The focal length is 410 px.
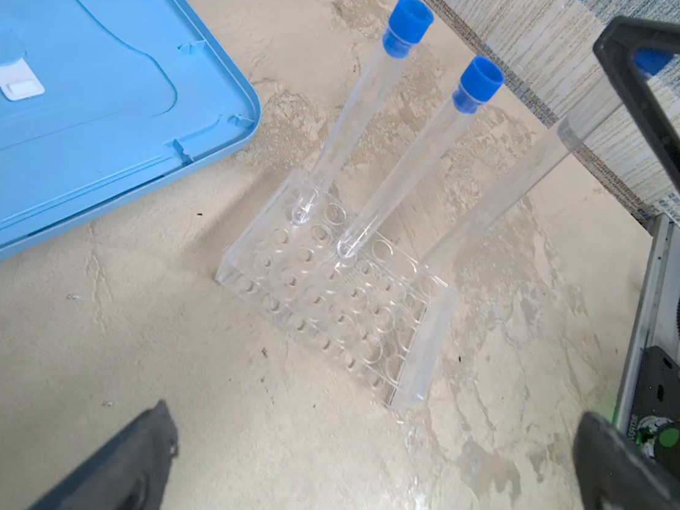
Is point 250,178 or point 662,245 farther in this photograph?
point 662,245

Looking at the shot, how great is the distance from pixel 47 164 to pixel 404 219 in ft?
0.763

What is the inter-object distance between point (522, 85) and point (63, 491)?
0.580 meters

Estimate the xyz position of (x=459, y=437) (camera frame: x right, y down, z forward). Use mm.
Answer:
(77, 108, 274)

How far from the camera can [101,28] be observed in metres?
0.285

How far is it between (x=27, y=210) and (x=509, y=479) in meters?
0.318

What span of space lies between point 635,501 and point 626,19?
15.7cm

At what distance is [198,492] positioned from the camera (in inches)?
8.47

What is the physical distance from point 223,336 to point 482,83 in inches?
7.26

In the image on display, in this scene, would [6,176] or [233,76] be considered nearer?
[6,176]

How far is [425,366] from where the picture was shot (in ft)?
0.912

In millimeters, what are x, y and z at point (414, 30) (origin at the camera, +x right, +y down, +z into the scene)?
(30, -86, 157)

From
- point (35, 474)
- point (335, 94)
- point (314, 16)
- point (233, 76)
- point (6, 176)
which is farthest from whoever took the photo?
point (314, 16)

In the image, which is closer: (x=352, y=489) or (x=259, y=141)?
(x=352, y=489)

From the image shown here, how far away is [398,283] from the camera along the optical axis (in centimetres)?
29.9

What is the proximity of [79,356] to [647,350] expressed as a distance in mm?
437

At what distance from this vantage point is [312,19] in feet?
1.255

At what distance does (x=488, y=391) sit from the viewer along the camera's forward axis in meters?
0.296

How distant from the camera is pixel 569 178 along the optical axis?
17.45 inches

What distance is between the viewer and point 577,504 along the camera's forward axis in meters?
0.287

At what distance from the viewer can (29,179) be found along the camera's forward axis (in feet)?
0.763

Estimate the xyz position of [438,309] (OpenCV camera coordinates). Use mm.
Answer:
(72, 36, 301)

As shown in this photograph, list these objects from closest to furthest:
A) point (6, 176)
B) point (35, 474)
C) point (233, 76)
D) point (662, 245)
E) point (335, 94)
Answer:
point (35, 474)
point (6, 176)
point (233, 76)
point (335, 94)
point (662, 245)
